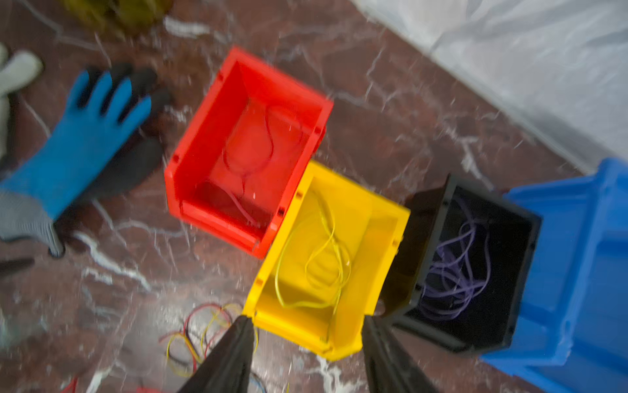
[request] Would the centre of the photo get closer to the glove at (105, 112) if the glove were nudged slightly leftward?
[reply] no
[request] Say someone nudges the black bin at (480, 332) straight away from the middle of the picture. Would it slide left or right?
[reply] right
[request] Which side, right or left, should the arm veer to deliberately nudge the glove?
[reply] left
